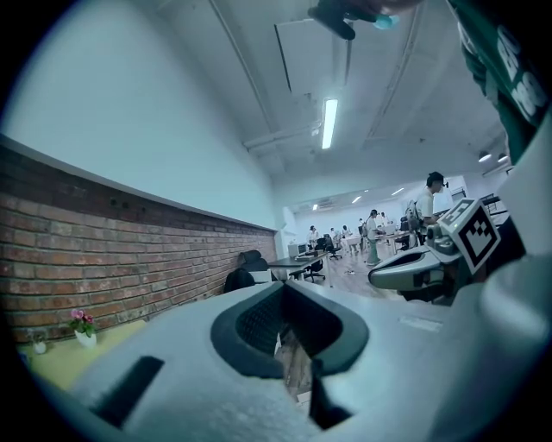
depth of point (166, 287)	60.7 cm.
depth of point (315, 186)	346.7 cm.
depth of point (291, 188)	361.6 cm.
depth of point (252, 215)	195.7 cm.
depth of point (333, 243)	518.5 cm.
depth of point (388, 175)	296.4 cm.
